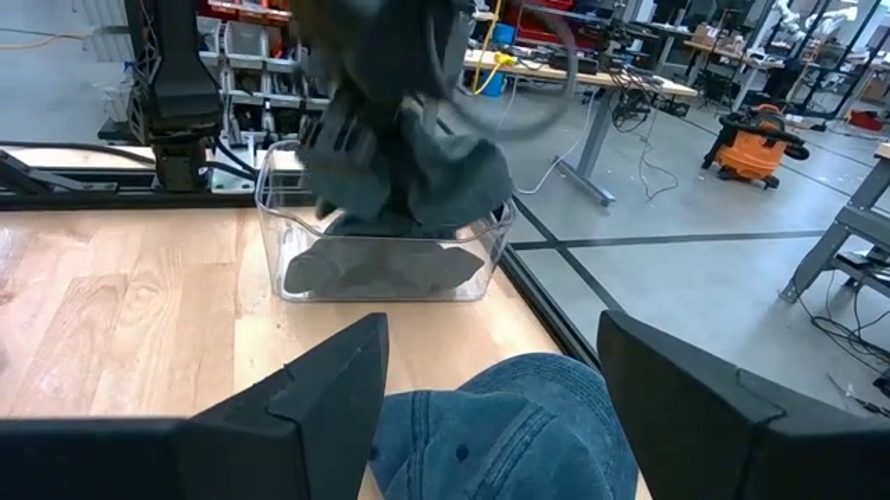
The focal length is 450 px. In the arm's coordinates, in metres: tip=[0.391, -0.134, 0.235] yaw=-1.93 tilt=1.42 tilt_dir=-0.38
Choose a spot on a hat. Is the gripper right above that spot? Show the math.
Hat: at (515, 436)
Going straight down, the gripper lands: below the image
Gap right in the image ≈ 0.061 m
Gap up in the image ≈ 0.105 m
Image right, in the arm's axes = (cos(yaw), sin(yaw)) = (cos(-1.93), sin(-1.93)) = (-0.352, -0.936)
Image up, in the arm's axes = (-sin(yaw), cos(yaw)) = (0.936, -0.352)
Move = gap right × image right + gap up × image up = 0.061 × (-0.352, -0.936) + 0.105 × (0.936, -0.352) = (0.077, -0.094) m
Target = tip + move = (0.391, -0.134) + (0.077, -0.094) = (0.468, -0.228) m
Distance to move = √(0.077² + (-0.094)²) = 0.122 m
Lined up (within 0.02 m)? 0.122 ≥ 0.02, so no
